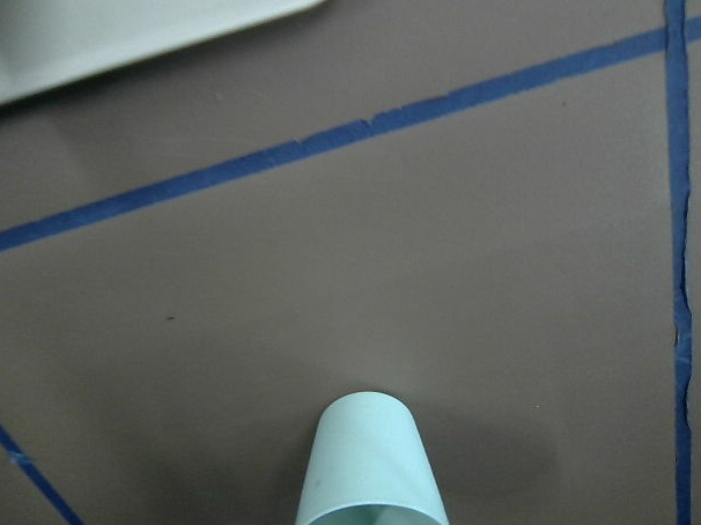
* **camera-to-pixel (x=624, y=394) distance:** 12.5 inches
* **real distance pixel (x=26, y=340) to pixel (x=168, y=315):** 3.3 inches
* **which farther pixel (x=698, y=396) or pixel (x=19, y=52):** pixel (x=698, y=396)
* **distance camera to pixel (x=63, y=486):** 13.7 inches
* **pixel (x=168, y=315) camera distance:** 11.3 inches
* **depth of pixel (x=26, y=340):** 11.6 inches
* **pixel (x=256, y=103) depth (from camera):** 9.4 inches
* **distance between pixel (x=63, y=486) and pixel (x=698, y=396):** 15.8 inches
